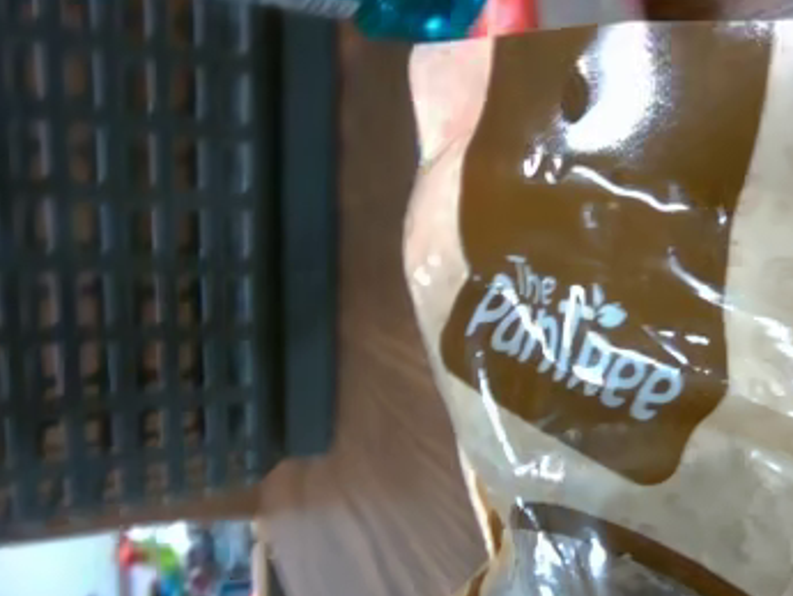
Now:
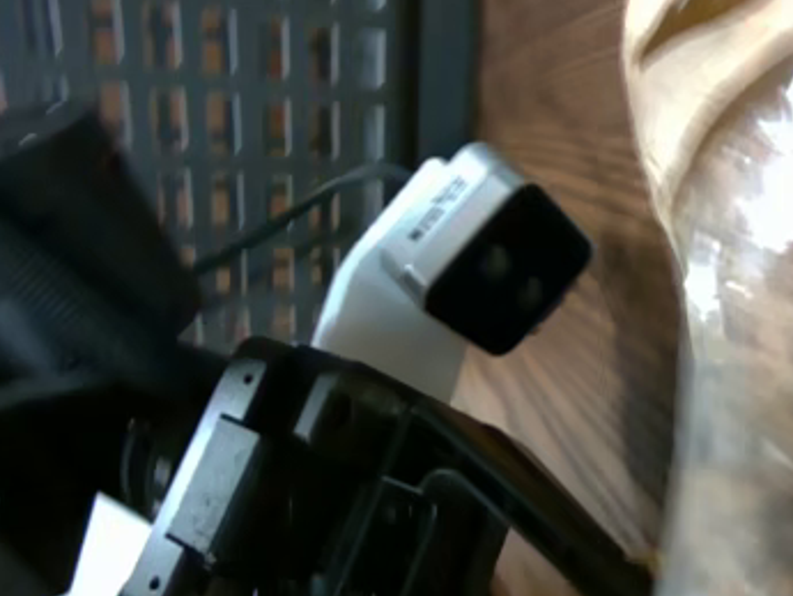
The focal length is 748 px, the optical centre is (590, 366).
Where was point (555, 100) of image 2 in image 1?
[392, 277]
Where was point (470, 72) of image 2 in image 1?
[326, 236]
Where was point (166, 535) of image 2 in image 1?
out of view
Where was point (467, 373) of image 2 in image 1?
[335, 507]
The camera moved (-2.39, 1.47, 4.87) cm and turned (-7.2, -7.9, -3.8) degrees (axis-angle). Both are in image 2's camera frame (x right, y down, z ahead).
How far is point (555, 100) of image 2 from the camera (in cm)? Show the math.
Same point in image 1: (392, 277)
Lens distortion: small
With the camera's turn undone = (392, 277) rotated by (7.2, 7.9, 3.8) degrees = (505, 174)
Parallax in y = 174 - 100 = 74 px
Pixels from centre = 174 - 366 = -192 px
Depth = (focal length * move down - pixels from centre * move ahead) / parallax = (748 * 1.47 - (-192) * 4.87) / 74 = (1099.56 - (-935.04)) / 74 = 2034.6 / 74 = 27.5 cm
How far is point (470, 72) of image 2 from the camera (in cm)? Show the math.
Same point in image 1: (326, 236)
Lens distortion: small
With the camera's turn undone = (326, 236) rotated by (7.2, 7.9, 3.8) degrees = (443, 129)
Parallax in y = 129 - 72 = 57 px
Pixels from centre = 129 - 366 = -237 px
Depth = (focal length * move down - pixels from centre * move ahead) / parallax = (748 * 1.47 - (-237) * 4.87) / 57 = (1099.56 - (-1154.19)) / 57 = 2253.75 / 57 = 39.5 cm
